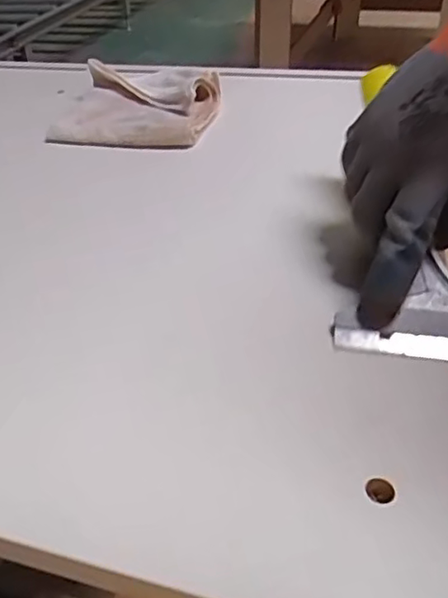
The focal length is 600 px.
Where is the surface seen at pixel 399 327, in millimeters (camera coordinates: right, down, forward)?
(91, 13, 324)

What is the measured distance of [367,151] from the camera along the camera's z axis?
0.341m

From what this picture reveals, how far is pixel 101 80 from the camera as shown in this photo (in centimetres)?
60.5

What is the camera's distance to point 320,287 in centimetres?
36.9

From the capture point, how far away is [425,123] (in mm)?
308

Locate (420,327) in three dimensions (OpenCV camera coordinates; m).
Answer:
(0.101, 0.013, 0.323)

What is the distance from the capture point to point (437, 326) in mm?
322

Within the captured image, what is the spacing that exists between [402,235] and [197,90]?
0.322 metres

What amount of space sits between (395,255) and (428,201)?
0.106ft

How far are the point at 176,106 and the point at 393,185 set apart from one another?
0.977ft

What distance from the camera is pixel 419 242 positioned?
1.036 feet

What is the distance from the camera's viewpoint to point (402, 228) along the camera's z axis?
0.315 metres

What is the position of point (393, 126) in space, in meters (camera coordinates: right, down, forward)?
(0.091, -0.094, 0.324)

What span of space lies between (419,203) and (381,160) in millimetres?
36

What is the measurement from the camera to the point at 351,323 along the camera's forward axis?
1.085 feet

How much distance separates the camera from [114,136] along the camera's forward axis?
53.6 centimetres
